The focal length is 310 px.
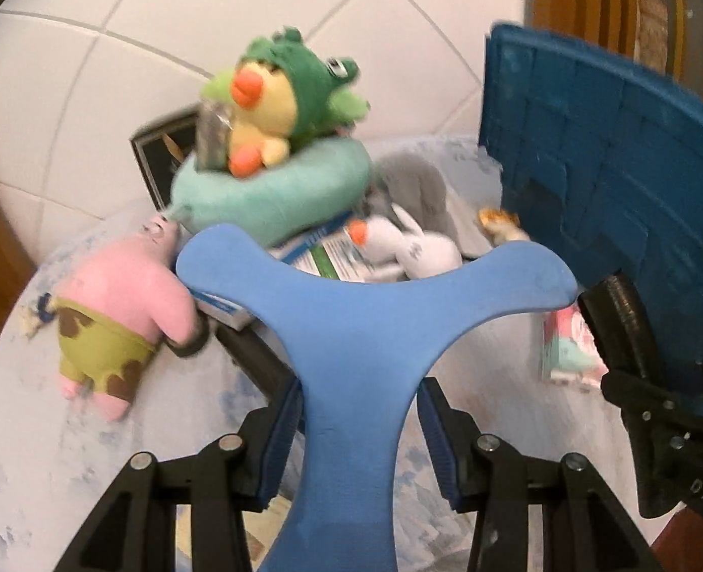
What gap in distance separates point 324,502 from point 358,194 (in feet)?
1.090

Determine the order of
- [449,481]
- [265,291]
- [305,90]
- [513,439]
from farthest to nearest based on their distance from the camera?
[305,90], [513,439], [265,291], [449,481]

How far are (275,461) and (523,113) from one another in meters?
0.396

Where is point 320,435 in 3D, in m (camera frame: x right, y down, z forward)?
(-0.012, 0.055, 0.104)

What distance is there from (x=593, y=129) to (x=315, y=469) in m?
0.350

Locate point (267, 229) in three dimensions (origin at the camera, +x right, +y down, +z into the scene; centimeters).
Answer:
(-9.2, -6.2, 32.7)

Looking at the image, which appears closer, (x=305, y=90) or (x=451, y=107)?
(x=305, y=90)

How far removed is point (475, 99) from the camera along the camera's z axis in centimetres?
68.9

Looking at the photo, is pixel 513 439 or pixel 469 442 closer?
pixel 469 442

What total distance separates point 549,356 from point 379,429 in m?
0.237

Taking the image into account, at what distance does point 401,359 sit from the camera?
0.120 metres

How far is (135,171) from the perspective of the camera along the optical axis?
0.538 meters

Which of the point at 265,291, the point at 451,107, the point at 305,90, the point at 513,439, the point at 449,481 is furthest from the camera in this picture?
the point at 451,107

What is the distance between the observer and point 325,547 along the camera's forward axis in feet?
0.250

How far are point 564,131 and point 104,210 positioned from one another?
2.884 ft

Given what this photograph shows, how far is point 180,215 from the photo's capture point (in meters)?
0.325

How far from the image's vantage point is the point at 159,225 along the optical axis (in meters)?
0.335

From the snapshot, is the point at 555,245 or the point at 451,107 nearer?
the point at 555,245

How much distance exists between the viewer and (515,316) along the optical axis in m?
0.310

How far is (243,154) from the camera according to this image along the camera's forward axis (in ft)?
0.975

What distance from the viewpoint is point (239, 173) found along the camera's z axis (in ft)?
0.999

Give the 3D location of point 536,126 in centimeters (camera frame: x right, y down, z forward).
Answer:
(20.8, -18.5, 27.3)

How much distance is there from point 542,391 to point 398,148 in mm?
569
